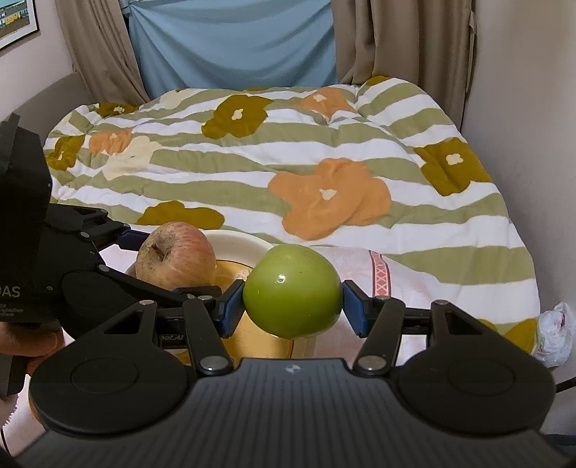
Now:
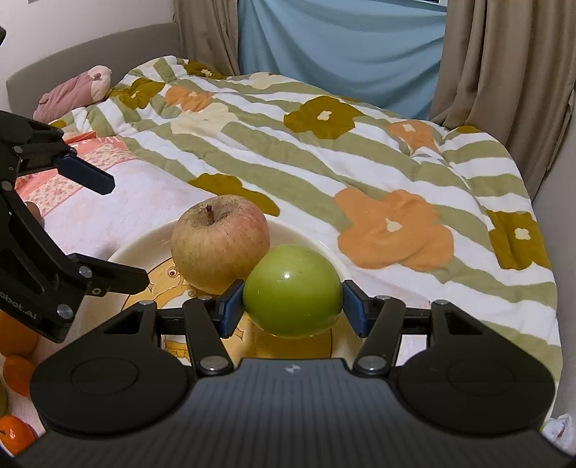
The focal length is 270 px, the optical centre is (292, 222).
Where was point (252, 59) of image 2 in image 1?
[157, 82]
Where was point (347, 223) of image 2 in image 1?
[287, 206]
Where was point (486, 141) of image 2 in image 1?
[397, 85]
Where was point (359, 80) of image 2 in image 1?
[262, 67]
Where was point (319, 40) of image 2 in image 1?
[214, 43]
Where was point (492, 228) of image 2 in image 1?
[423, 163]
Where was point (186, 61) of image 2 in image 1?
[97, 106]
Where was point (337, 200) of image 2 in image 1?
[271, 189]
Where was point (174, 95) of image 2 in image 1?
[97, 143]
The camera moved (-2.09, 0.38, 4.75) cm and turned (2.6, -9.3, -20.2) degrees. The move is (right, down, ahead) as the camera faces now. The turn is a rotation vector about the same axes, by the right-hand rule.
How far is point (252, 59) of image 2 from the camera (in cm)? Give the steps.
Match in image 1: (157, 82)
Lens distortion: too large to triangulate
Depth by eye: about 139.6 cm
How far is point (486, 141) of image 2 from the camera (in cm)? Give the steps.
Match in image 1: (397, 85)
Lens distortion: too large to triangulate
Depth by eye: about 70.0 cm
